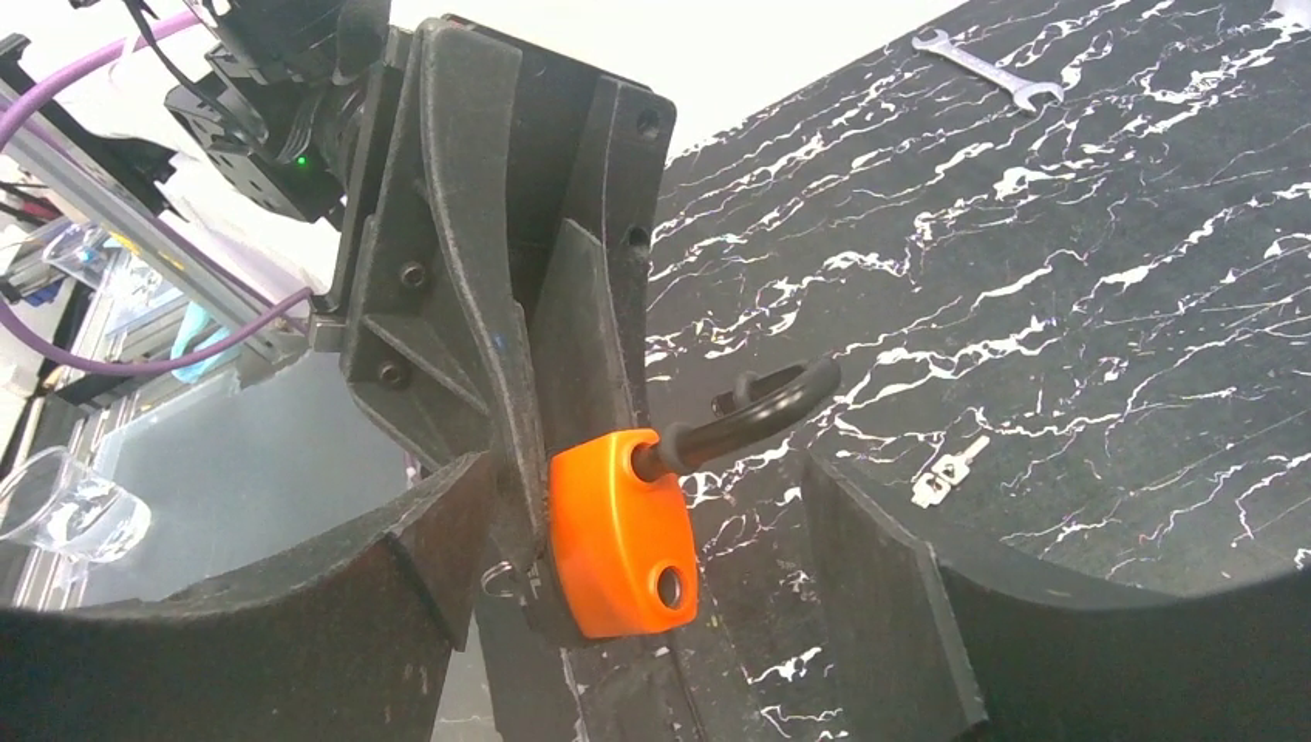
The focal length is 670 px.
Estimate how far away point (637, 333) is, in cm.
18.2
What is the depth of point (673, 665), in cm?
40.1
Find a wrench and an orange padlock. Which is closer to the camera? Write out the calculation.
Wrench: at (1022, 88), depth ≈ 58.5 cm
Orange padlock: at (620, 524), depth ≈ 13.6 cm
Compare the depths: 13.6 < 58.5
Closer to the camera: orange padlock
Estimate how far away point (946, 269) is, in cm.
50.0
